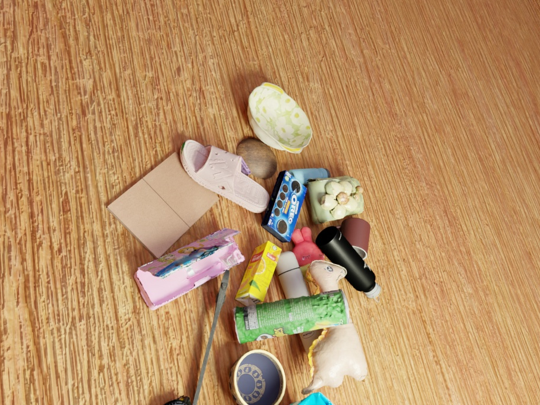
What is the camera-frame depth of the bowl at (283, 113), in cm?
135.1
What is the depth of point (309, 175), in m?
1.35
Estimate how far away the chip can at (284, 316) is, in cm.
107.9
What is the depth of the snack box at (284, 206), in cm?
126.2
